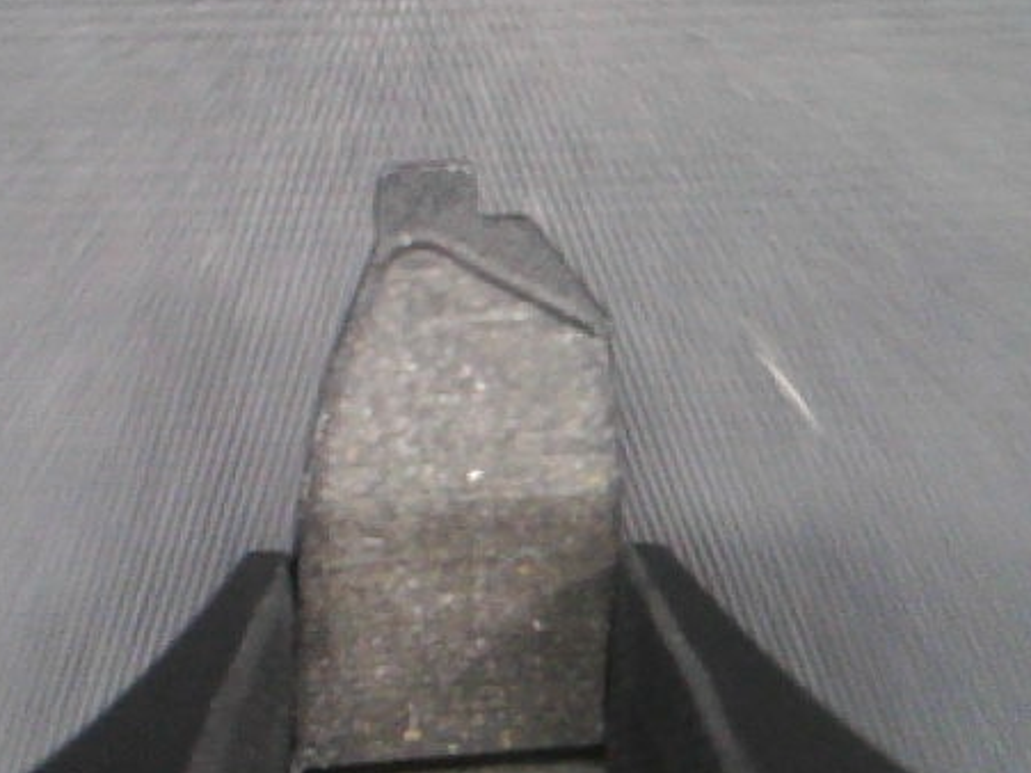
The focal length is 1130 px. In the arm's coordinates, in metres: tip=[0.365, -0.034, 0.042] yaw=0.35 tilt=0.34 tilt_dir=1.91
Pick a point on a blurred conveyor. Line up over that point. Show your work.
Blurred conveyor: pixel (30, 188)
Going straight down, the gripper lands at: (461, 625)
Gap right in the image: about -0.059 m
Gap up in the image: about 0.049 m
Image right, in the arm's axes = (cos(yaw), sin(yaw)) = (cos(0.35), sin(0.35)) = (0.939, 0.343)
Image up, in the arm's axes = (-sin(yaw), cos(yaw)) = (-0.343, 0.939)
Move = gap right * image right + gap up * image up = -0.059 * (0.939, 0.343) + 0.049 * (-0.343, 0.939) = (-0.072, 0.026) m
Target = tip + move = (0.365, -0.034) + (-0.072, 0.026) = (0.293, -0.008) m
Length of the move = sqrt((-0.072)^2 + 0.026^2) = 0.077 m
Lined up before the move (within 0.02 m)? 0.077 >= 0.02, so no
